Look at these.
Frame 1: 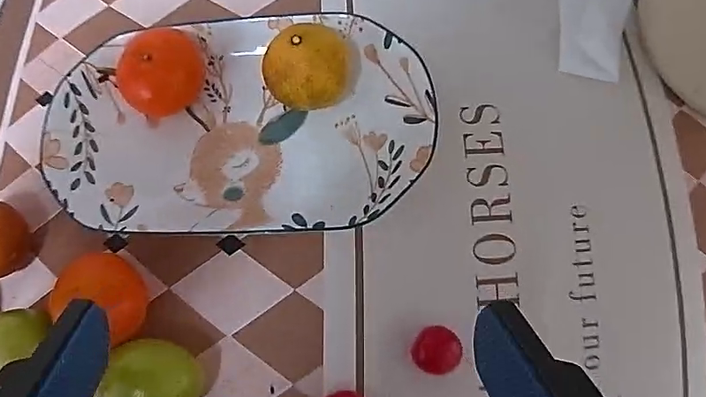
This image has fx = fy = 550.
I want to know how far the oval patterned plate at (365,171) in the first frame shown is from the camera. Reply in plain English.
As far as I can tell, the oval patterned plate at (365,171) in the first frame shown is 35.9 cm from the camera.
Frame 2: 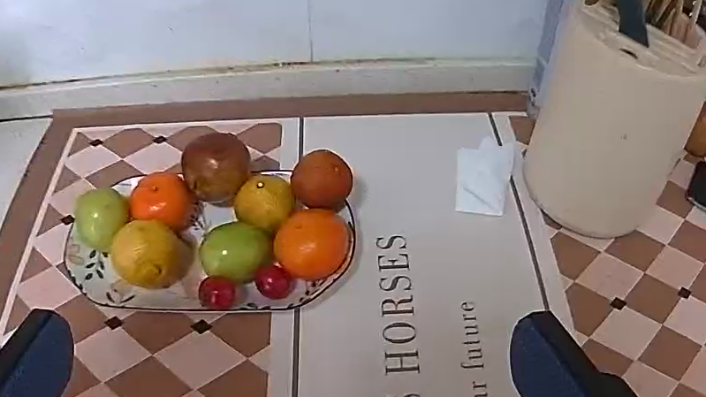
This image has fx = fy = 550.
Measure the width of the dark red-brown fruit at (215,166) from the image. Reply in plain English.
Width-wise, the dark red-brown fruit at (215,166) comes in at 6.5 cm.
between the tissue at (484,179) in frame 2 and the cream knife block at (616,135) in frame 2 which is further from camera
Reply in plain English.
Between the cream knife block at (616,135) in frame 2 and the tissue at (484,179) in frame 2, the one that lies farther from the camera is the tissue.
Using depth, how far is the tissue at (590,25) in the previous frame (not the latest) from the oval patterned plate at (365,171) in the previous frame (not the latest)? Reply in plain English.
Taking depth into account, the tissue at (590,25) in the previous frame (not the latest) and the oval patterned plate at (365,171) in the previous frame (not the latest) are 21.1 cm apart.
